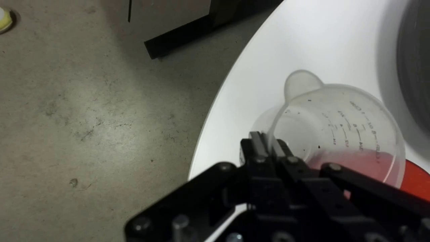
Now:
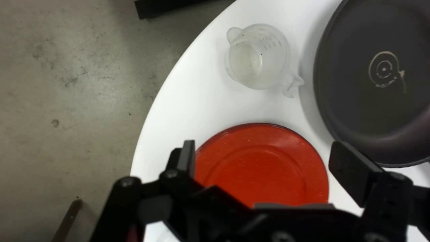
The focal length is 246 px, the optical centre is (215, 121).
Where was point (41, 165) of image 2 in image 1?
[62, 232]
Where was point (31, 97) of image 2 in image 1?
[47, 158]
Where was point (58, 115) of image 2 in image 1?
[76, 173]
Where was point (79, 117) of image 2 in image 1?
[98, 172]
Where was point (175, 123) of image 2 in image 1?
hidden
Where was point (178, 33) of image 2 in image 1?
[192, 67]
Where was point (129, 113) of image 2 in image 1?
[151, 159]
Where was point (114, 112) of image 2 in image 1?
[135, 161]
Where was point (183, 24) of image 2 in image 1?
[197, 57]
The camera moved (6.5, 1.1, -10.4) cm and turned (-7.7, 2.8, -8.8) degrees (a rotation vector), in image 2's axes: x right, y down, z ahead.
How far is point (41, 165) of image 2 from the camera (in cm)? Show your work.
In image 1: (62, 232)
Lens distortion: small
With the camera's turn undone = (62, 232) rotated by (7.7, -2.8, 8.8) degrees = (39, 173)
Shift in y = 173 − 165 = 8 px, too small to triangulate
Depth ≈ 112.3 cm
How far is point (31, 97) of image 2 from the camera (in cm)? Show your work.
In image 1: (47, 158)
Lens distortion: small
With the camera's turn undone = (47, 158) rotated by (7.7, -2.8, 8.8) degrees = (28, 98)
Shift in x = 28 − 31 = -3 px, too small to triangulate
Depth ≈ 106.8 cm
